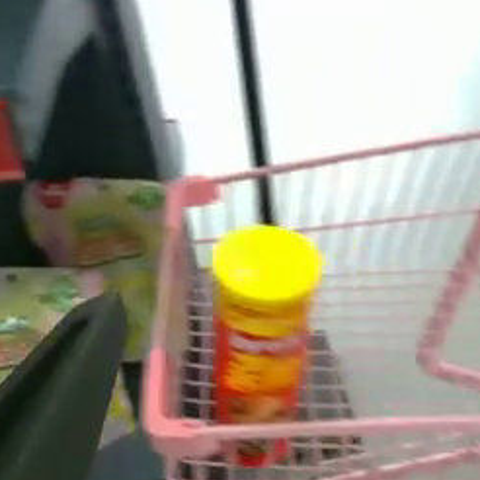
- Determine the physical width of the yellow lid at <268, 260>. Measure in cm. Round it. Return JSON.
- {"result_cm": 7}
